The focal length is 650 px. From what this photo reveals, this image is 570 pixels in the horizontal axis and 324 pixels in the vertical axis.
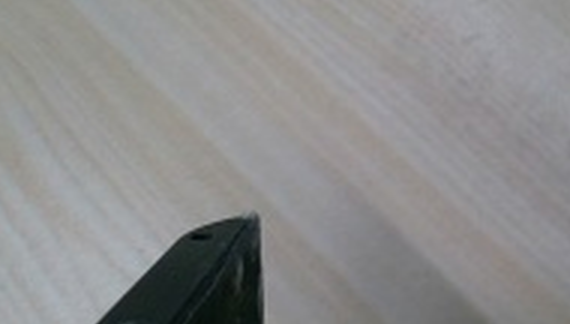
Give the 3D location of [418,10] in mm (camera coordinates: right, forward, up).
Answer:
(32, 154, 36)

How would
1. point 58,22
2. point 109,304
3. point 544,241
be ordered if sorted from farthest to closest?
1. point 58,22
2. point 109,304
3. point 544,241

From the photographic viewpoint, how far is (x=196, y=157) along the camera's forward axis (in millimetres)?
160

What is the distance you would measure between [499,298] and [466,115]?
0.041 meters

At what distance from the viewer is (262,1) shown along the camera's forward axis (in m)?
0.169

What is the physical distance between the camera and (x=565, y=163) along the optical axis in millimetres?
131

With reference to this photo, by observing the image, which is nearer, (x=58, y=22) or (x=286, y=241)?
(x=286, y=241)

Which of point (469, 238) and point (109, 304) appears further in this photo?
point (109, 304)

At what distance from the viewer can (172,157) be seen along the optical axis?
0.531ft

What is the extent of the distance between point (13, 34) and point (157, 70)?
0.145 ft

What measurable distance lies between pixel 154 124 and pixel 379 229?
0.204ft

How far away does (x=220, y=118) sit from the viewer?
0.161 meters

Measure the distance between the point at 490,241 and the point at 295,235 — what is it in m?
0.043

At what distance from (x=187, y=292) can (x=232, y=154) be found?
8.3cm

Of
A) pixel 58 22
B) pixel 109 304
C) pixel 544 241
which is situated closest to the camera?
pixel 544 241

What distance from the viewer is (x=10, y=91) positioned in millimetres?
183

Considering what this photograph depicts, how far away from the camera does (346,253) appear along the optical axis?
0.460 ft

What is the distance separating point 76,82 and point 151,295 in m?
0.113

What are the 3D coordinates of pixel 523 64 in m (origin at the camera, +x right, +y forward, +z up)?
(0.054, 0.142, 0.022)

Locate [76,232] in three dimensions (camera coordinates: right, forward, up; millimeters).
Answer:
(-48, 163, -17)

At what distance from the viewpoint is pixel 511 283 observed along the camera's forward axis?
127mm

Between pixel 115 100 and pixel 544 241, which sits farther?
pixel 115 100

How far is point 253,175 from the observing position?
0.504 ft
